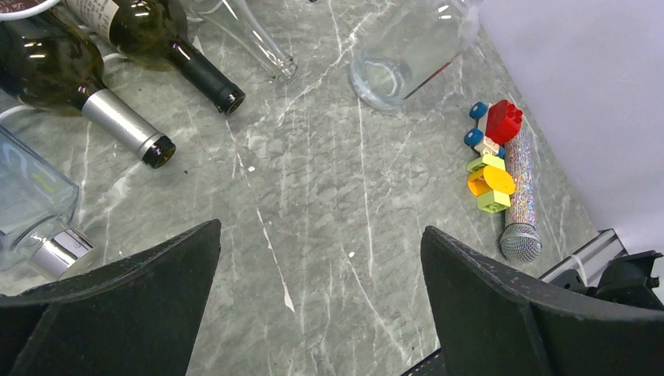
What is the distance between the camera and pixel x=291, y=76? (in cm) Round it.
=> 40 centimetres
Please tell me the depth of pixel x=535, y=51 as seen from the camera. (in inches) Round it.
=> 27 inches
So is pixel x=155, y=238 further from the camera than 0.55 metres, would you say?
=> no
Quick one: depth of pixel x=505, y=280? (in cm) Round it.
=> 9 centimetres
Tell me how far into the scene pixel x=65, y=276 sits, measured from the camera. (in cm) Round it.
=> 23 centimetres
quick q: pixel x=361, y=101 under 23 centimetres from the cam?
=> no
